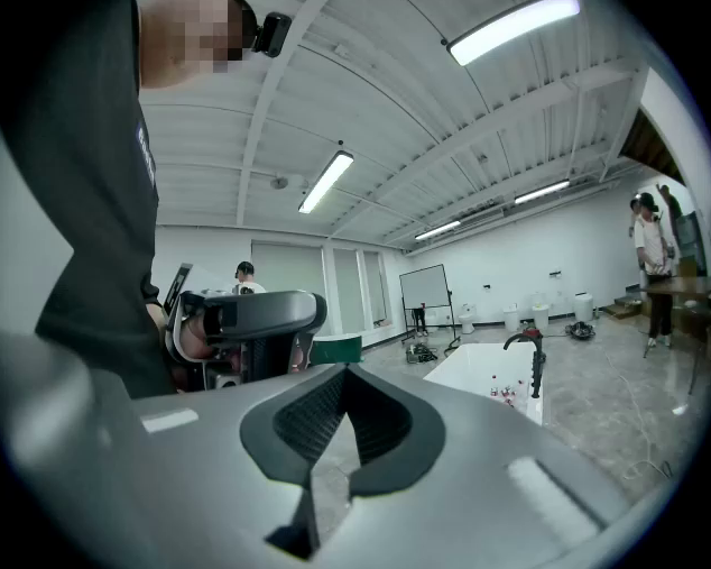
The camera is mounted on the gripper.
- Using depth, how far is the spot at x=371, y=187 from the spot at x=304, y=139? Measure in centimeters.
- ~139.7 centimeters
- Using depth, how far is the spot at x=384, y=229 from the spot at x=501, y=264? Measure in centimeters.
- ~338.6 centimeters
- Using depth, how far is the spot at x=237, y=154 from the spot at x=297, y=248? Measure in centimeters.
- ~236.7 centimeters
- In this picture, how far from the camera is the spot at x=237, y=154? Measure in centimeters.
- It's about 142.0 centimeters away.
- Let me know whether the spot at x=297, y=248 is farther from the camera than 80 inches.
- yes
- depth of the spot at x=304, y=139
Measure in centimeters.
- It's about 149.0 centimeters away.
